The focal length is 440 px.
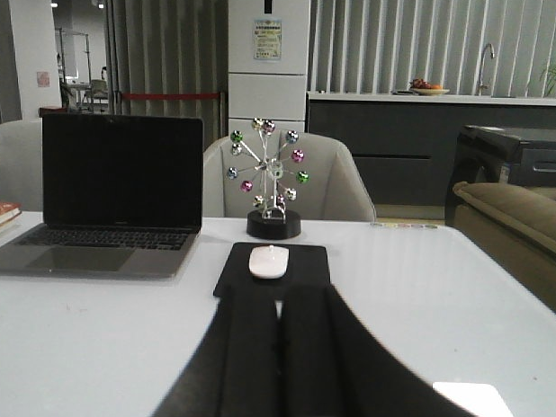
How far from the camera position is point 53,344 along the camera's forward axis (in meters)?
0.485

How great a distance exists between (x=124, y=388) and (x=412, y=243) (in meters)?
0.574

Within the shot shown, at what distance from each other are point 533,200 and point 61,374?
1415 mm

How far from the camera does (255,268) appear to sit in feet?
2.117

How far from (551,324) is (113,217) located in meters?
0.718

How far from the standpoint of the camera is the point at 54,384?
42.5cm

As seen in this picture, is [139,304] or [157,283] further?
[157,283]

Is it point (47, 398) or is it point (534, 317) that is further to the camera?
point (534, 317)

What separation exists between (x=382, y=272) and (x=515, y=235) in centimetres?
87.5

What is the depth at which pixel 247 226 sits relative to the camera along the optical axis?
0.858 metres

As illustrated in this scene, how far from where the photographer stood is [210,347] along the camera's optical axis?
0.091m

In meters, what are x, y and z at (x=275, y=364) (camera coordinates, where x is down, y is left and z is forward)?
(0.031, 0.000, 0.089)

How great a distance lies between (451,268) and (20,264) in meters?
0.661

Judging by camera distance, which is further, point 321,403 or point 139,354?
point 139,354

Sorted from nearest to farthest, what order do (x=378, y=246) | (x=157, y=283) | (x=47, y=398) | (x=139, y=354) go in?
(x=47, y=398) → (x=139, y=354) → (x=157, y=283) → (x=378, y=246)

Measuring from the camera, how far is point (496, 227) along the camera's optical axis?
1.473 meters

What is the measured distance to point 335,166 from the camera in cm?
105.6

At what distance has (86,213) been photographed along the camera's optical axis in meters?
0.837

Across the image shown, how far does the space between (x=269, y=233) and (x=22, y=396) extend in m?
0.480

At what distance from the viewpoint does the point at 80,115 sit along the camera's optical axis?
0.815m

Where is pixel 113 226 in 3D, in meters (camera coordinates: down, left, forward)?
(0.033, 0.307, 0.829)

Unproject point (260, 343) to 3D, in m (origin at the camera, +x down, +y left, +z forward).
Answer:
(0.028, 0.004, 0.093)

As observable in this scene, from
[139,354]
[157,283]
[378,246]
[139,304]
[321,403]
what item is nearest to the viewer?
[321,403]
